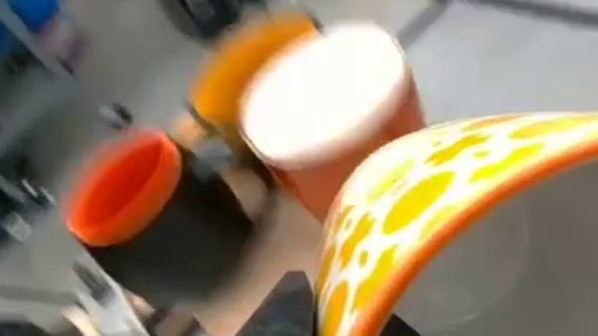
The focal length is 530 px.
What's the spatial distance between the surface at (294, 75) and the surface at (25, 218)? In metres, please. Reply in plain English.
Just about 2.60 m.
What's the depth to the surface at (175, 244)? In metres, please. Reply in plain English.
The surface at (175, 244) sits about 0.32 m away.
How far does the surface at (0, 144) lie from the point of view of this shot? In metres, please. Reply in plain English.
It's about 2.43 m away.
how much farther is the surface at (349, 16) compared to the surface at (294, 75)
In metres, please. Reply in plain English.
The surface at (349, 16) sits 2.07 m further back.
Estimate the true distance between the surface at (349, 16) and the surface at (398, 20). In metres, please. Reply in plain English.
approx 0.26 m
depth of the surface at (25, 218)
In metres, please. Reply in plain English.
2.49 m from the camera.
